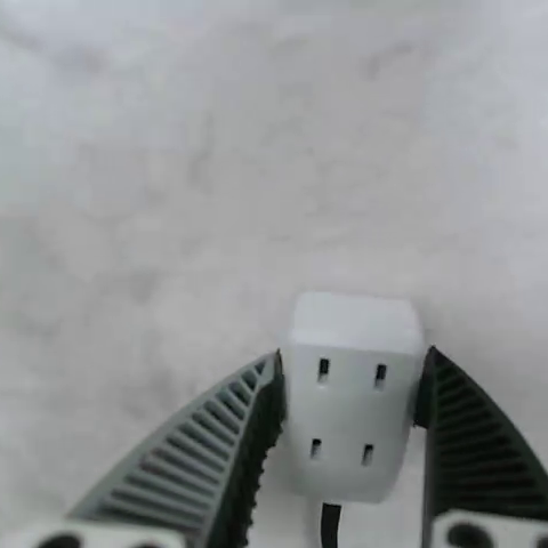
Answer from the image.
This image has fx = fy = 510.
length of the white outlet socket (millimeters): 49
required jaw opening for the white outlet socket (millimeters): 27
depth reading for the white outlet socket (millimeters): 110
